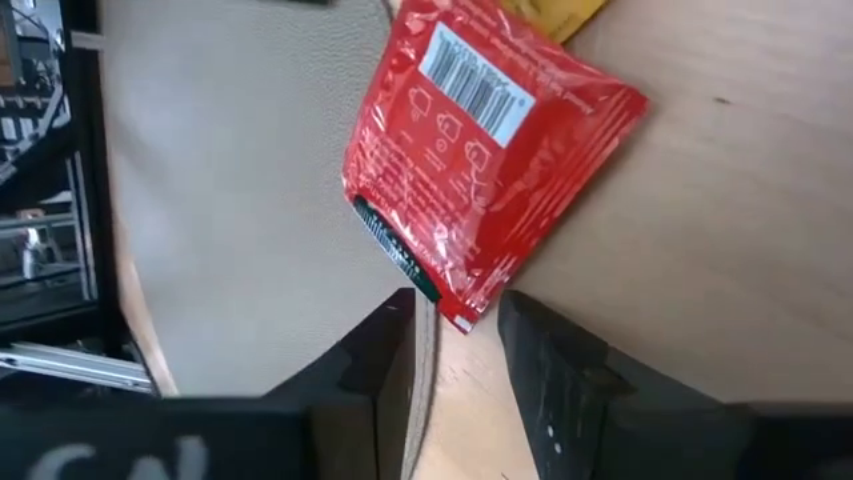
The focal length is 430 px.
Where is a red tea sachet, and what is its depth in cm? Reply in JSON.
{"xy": [481, 147], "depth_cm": 8.9}
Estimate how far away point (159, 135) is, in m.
0.259
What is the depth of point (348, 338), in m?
0.074
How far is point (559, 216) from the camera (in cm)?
8.9
